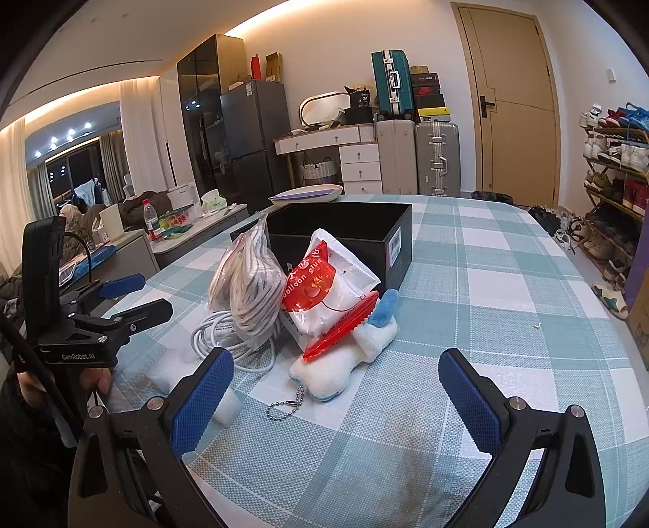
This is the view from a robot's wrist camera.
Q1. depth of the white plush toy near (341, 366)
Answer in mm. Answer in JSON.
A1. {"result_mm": 158}

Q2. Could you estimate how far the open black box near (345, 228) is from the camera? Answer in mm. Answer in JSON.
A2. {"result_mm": 322}

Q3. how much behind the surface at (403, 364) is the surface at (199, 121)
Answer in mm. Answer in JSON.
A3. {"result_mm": 2068}

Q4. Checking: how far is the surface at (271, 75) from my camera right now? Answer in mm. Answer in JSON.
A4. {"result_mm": 1985}

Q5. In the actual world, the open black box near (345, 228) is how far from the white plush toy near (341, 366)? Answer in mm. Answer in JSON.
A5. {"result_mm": 207}

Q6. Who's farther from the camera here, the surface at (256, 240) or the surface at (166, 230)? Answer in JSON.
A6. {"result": "surface at (166, 230)"}

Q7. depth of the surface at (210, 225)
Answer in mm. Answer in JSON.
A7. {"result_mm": 1031}

